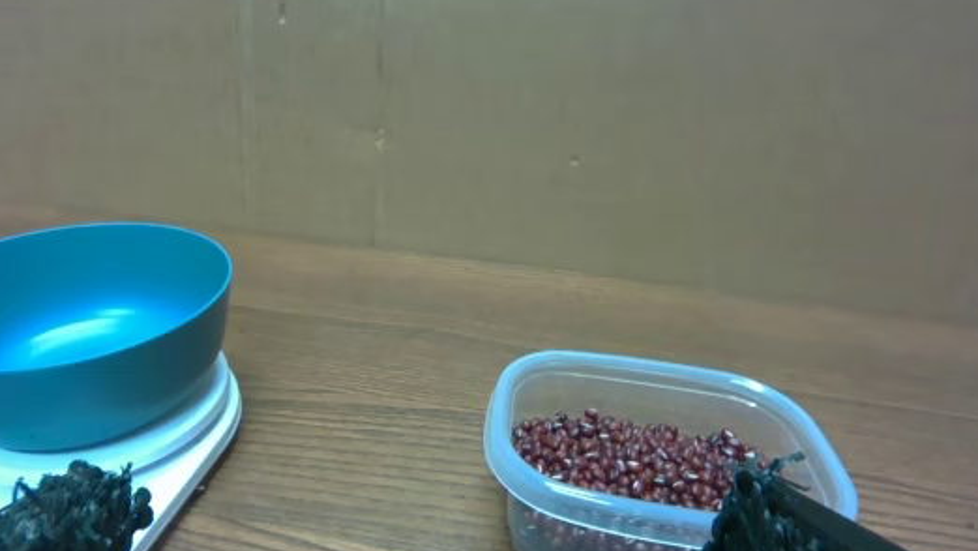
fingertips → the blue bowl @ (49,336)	366 millimetres
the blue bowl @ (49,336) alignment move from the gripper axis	238 millimetres left and 118 millimetres down
